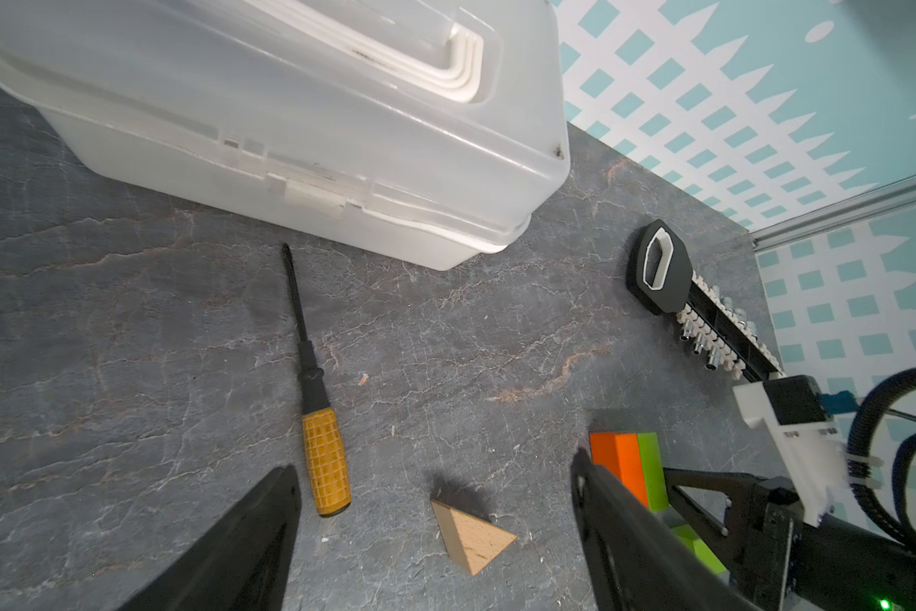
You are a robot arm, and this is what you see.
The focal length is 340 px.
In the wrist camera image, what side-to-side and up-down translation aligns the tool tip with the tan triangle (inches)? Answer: Right by 1.0 in / down by 5.4 in
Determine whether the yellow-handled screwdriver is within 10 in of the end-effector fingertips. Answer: Yes
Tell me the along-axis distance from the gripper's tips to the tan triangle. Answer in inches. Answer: 2.7 in
